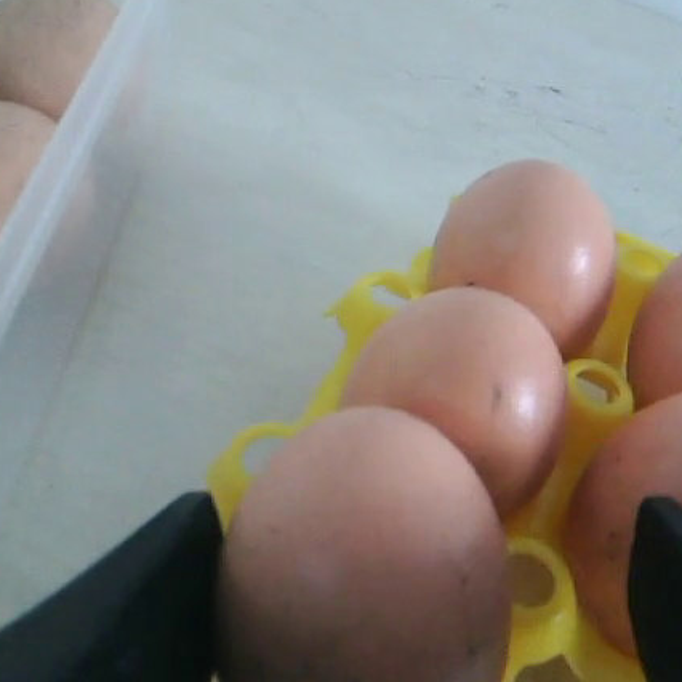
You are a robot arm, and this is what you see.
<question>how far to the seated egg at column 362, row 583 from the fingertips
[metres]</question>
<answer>0.030</answer>
